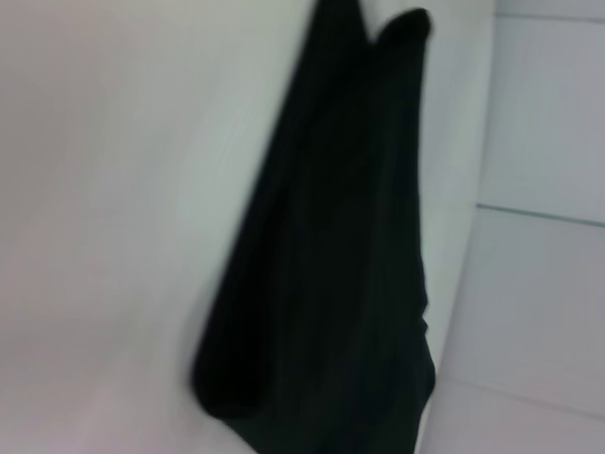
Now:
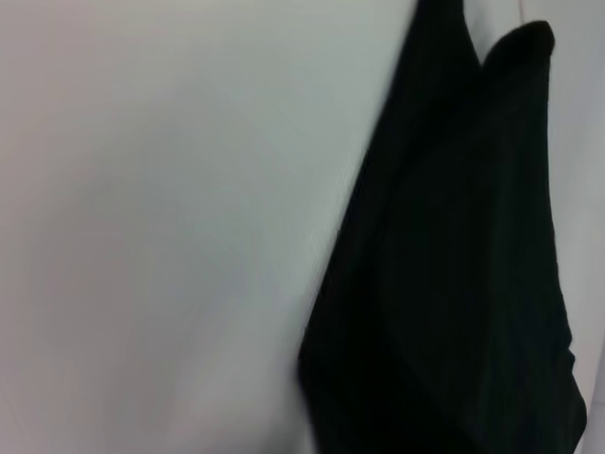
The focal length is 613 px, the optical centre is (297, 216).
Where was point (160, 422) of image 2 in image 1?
[112, 295]
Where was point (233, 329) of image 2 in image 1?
[169, 229]
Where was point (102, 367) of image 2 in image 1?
[74, 236]
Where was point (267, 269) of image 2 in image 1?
[198, 184]
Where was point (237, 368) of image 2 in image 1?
[170, 265]
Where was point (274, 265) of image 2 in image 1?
[203, 182]
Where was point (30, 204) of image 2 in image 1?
[35, 81]
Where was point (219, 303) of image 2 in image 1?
[161, 203]
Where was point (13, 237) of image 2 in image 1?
[21, 106]
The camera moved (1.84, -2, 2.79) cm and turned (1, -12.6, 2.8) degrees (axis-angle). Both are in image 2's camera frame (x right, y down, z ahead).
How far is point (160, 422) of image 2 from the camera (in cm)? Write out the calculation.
Match in image 1: (112, 295)
Lens distortion: small
Corrected for the turn = (112, 295) rotated by (-1, 12.6, -2.8) degrees = (256, 308)
Shift in y = 308 - 422 = -114 px
Pixels from centre = 308 - 216 = 92 px
Depth = (focal length * move down - pixels from centre * move ahead) / shift = (613 * (-2) - 92 * 2.79) / (-114) = (-1226 - 256.68) / (-114) = -1482.68 / (-114) = 13.0 cm
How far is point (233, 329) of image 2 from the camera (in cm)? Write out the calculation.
Match in image 1: (169, 229)
Lens distortion: small
Corrected for the turn = (169, 229) rotated by (-1, 12.6, -2.8) degrees = (307, 242)
Shift in y = 242 - 329 = -87 px
Pixels from centre = 242 - 216 = 26 px
Depth = (focal length * move down - pixels from centre * move ahead) / shift = (613 * (-2) - 26 * 2.79) / (-87) = (-1226 - 72.54) / (-87) = -1298.54 / (-87) = 14.9 cm
